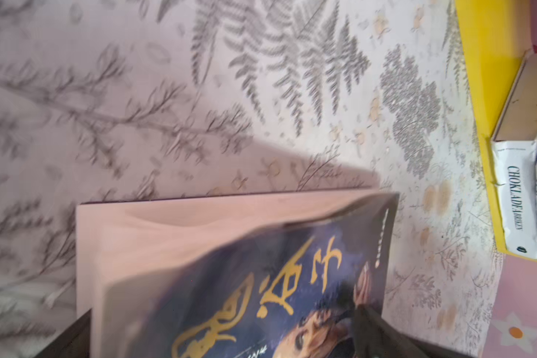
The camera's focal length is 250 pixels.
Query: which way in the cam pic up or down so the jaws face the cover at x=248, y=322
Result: Down
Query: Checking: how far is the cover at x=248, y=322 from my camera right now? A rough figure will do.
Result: 12 cm
